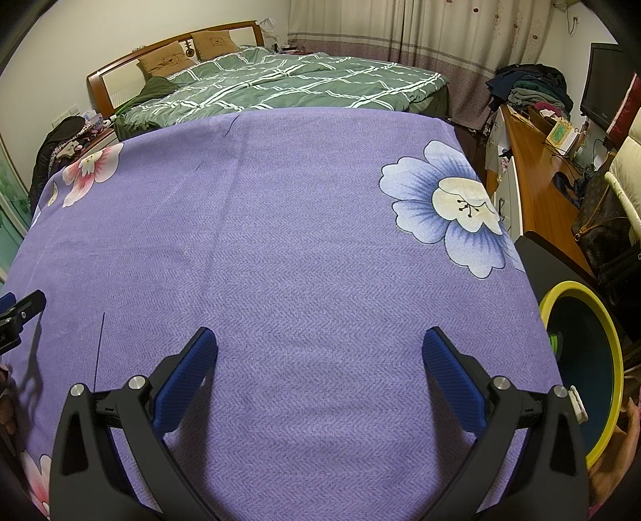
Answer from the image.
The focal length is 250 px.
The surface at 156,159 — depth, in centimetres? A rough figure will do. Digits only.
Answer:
21
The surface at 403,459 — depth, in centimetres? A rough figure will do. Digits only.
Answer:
8
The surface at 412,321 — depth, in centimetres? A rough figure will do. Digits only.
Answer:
12
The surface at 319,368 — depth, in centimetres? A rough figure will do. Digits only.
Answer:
11
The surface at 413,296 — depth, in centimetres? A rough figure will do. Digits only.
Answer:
13
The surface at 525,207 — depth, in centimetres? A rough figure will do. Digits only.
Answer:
47
